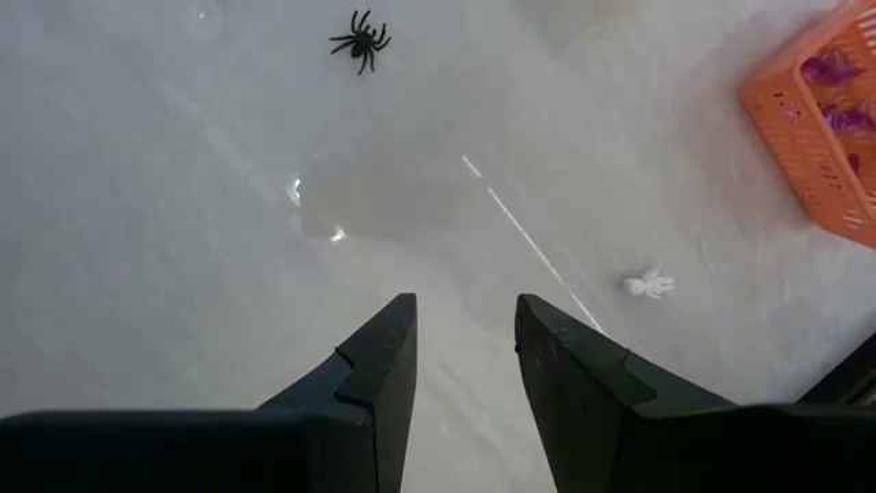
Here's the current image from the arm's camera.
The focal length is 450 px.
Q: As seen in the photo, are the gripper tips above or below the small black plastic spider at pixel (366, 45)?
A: In the photo, the gripper tips are below the small black plastic spider at pixel (366, 45).
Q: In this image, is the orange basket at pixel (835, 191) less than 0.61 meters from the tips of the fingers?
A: yes
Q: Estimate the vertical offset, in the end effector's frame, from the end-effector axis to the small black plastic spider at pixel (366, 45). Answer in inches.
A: Move 2.9 inches up.
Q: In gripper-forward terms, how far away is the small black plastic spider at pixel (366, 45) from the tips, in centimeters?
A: Estimated 19.0 centimeters.
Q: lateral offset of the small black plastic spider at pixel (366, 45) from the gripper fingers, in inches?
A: About 2.1 inches left, I think.
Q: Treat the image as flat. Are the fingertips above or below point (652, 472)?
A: The fingertips appear above point (652, 472) in the image.
